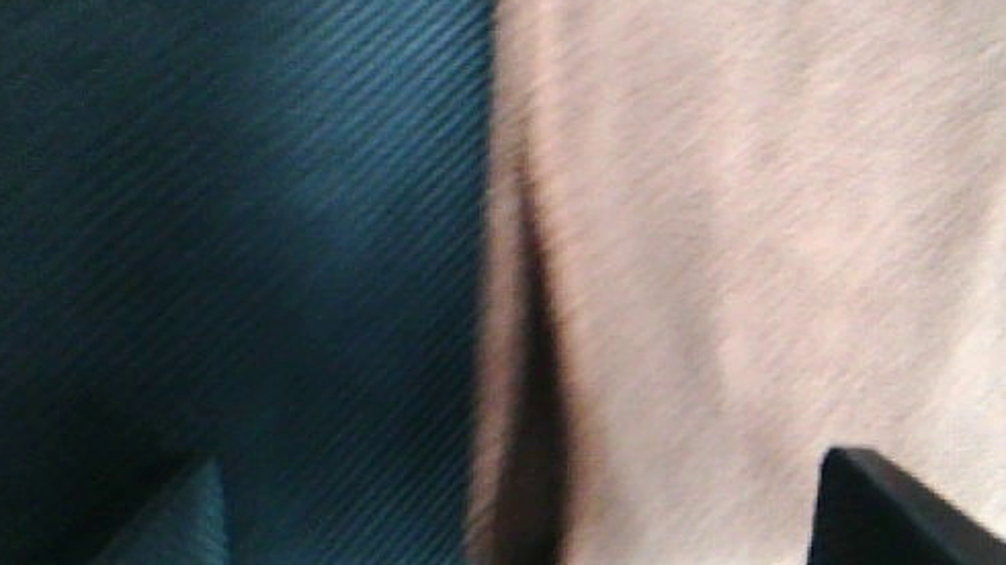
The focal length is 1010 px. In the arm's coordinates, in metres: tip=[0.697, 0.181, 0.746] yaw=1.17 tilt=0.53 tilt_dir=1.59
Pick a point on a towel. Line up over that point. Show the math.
Towel: at (806, 183)
Spot straight below the gripper: (466, 487)
Offset right in the picture ~ 0.058 m
Offset up in the picture ~ 0.039 m
Picture right, in the arm's axes = (cos(yaw), sin(yaw)) = (cos(1.17), sin(1.17)) = (0.390, 0.921)
Picture up, in the arm's axes = (-sin(yaw), cos(yaw)) = (-0.921, 0.390)
Move = offset right * picture right + offset up * picture up = 0.058 * (0.390, 0.921) + 0.039 * (-0.921, 0.390) = (-0.013, 0.069) m
Target = tip + move = (0.697, 0.181) + (-0.013, 0.069) = (0.684, 0.250) m
Distance to move = sqrt((-0.013)**2 + 0.069**2) = 0.070 m
Lined up to begin with (within 0.02 m)? 0.070 >= 0.02, so no
